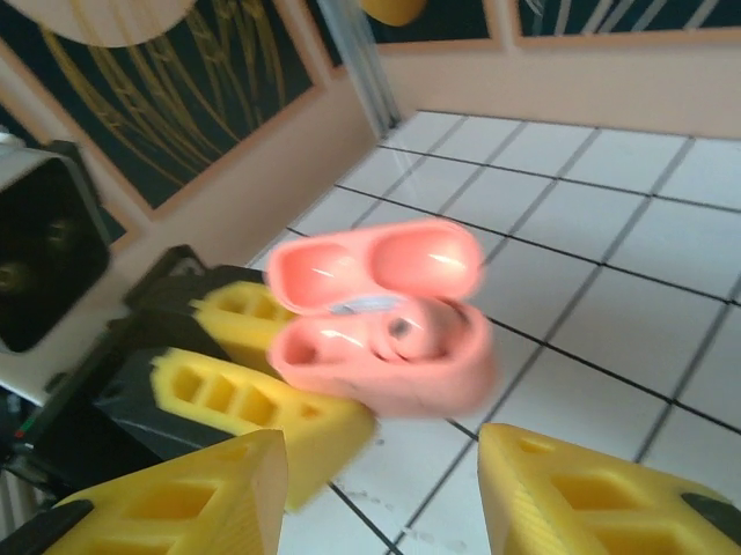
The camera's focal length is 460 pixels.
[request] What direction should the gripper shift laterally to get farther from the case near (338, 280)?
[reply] right
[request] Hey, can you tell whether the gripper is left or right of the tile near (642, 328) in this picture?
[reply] left
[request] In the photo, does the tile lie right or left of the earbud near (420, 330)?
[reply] right
